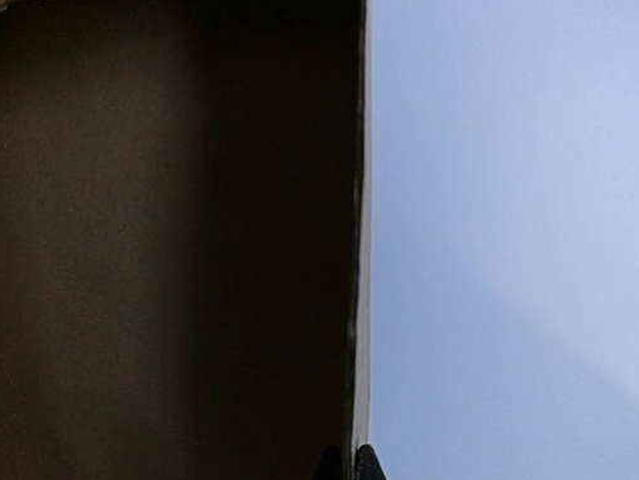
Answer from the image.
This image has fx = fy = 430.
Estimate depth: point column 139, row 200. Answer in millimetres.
142

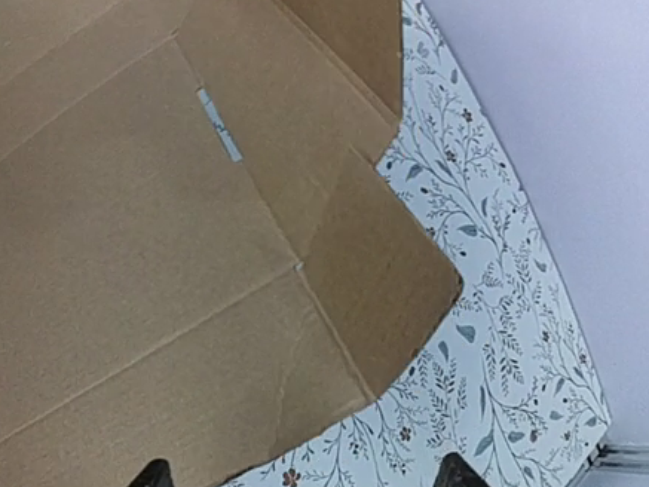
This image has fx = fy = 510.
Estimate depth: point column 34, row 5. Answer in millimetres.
297

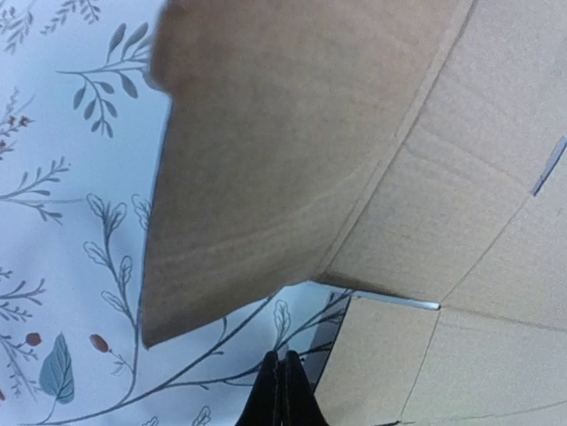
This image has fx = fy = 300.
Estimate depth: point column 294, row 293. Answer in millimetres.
103

